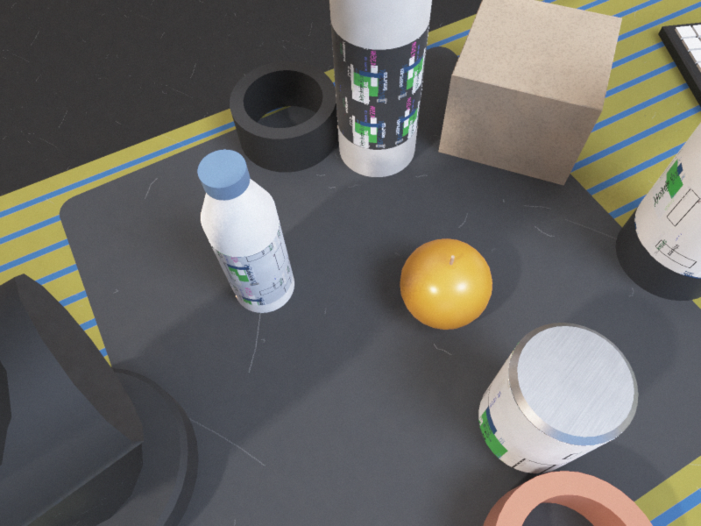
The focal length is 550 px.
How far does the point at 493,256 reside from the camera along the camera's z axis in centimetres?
48.5

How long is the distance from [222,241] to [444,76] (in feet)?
1.155

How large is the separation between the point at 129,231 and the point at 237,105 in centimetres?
15.5

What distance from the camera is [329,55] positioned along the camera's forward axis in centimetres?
152.6

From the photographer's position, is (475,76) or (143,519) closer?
(143,519)

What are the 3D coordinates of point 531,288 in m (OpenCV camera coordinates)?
(0.155, 0.022, 0.469)

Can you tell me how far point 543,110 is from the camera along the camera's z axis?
1.492 ft

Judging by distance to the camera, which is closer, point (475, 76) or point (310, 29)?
point (475, 76)

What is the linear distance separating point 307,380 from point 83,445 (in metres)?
0.206

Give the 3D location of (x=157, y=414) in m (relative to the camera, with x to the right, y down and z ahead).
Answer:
(-0.138, 0.108, 0.390)

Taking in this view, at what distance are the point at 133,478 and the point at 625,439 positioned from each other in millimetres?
351

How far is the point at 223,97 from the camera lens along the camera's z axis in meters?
1.458

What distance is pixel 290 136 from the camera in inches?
19.56

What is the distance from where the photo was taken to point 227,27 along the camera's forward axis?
5.237 ft

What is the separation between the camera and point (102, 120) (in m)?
1.430

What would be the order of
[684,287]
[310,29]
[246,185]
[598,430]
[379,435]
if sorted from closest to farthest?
[598,430] → [246,185] → [379,435] → [684,287] → [310,29]

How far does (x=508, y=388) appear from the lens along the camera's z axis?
0.325m
